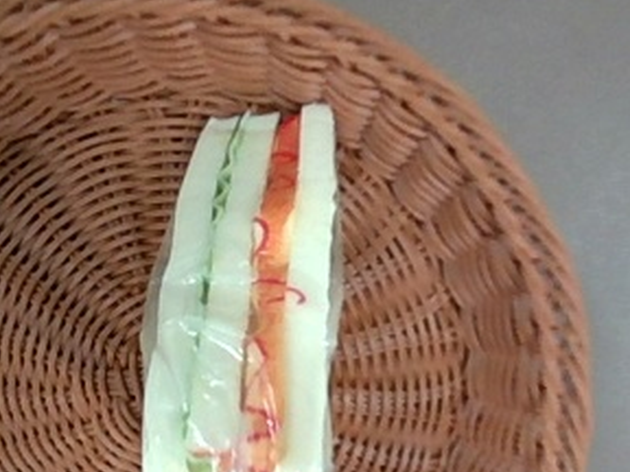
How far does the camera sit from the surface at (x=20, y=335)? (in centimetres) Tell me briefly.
The surface at (x=20, y=335) is at a depth of 33.0 centimetres.
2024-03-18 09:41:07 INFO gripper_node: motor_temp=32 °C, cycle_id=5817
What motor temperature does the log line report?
32 °C
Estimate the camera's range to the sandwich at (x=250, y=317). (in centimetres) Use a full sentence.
The distance between the lens and the sandwich at (x=250, y=317) is 23.8 centimetres.
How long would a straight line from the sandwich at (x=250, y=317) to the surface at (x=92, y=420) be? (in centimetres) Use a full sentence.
Measured point to point, the sandwich at (x=250, y=317) and the surface at (x=92, y=420) are 12.5 centimetres apart.
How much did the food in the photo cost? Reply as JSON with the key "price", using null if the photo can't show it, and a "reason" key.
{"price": null, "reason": "No price is visible, so the photo can't tell what it cost."}
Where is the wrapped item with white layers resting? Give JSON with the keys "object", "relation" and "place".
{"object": "wrapped sandwich", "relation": "in", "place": "brown woven basket"}
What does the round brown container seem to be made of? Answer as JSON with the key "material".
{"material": "woven wicker or a wicker-like material"}
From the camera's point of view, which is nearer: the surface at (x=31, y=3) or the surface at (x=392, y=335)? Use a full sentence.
Between the surface at (x=392, y=335) and the surface at (x=31, y=3), the nearer to the camera turns out to be the surface at (x=31, y=3).
